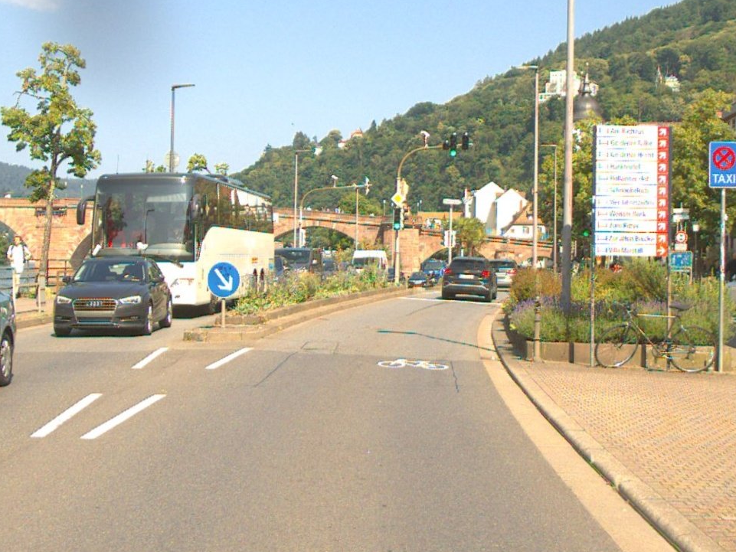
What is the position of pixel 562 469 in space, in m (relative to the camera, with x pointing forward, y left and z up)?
(8.95, -1.39, -1.33)

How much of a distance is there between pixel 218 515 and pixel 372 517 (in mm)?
907

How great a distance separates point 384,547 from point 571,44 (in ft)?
44.0

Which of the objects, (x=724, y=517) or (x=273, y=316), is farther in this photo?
(x=273, y=316)

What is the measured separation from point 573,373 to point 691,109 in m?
54.4

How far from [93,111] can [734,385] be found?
24721mm

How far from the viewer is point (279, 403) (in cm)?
1271

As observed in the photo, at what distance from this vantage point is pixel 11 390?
536 inches

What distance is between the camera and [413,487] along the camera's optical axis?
27.1ft

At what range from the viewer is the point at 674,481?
8.20 metres

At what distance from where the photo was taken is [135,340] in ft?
68.9

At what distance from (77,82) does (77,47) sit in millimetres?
962

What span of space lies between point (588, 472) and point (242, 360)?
8.87 metres

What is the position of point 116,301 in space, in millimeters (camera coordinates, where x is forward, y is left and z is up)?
(22236, 4542, -440)

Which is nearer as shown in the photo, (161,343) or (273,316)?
(161,343)

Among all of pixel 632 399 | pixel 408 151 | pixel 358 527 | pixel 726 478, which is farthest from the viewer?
pixel 408 151

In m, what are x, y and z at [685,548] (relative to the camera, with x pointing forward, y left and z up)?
(6.65, -1.69, -1.38)

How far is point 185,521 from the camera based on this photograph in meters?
7.07

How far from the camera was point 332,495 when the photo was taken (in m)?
7.98

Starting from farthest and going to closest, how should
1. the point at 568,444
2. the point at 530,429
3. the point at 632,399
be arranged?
1. the point at 632,399
2. the point at 530,429
3. the point at 568,444

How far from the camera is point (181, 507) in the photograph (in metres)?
7.51

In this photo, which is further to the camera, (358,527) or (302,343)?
(302,343)

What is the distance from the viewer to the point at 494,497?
7.88 meters
